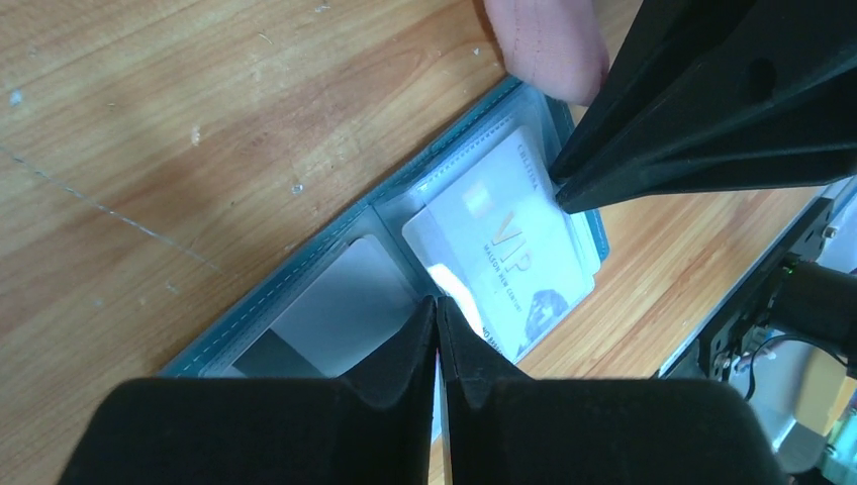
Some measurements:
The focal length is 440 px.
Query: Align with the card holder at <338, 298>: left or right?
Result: left
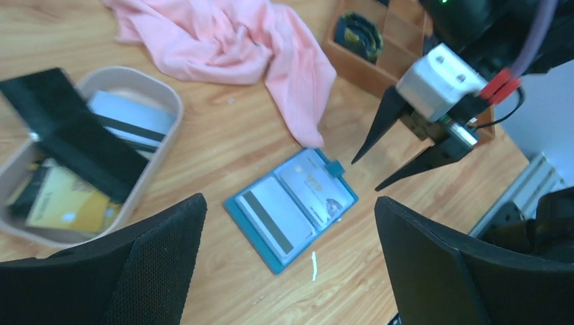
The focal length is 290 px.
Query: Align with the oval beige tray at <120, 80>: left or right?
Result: left
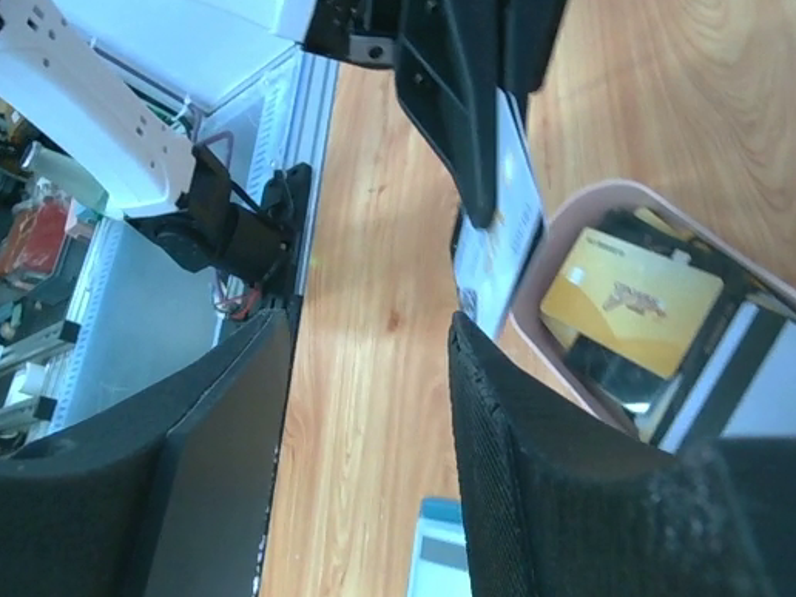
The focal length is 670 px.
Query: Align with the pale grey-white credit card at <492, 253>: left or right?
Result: right
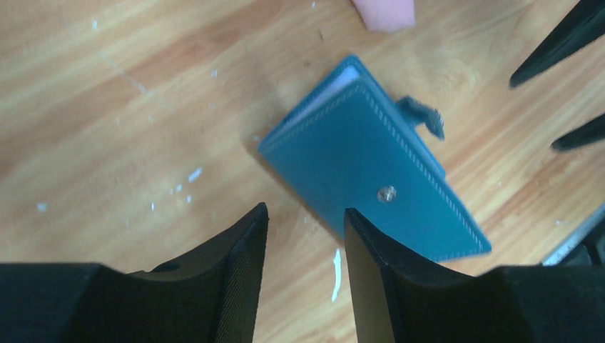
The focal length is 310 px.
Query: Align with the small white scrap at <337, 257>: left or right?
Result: right
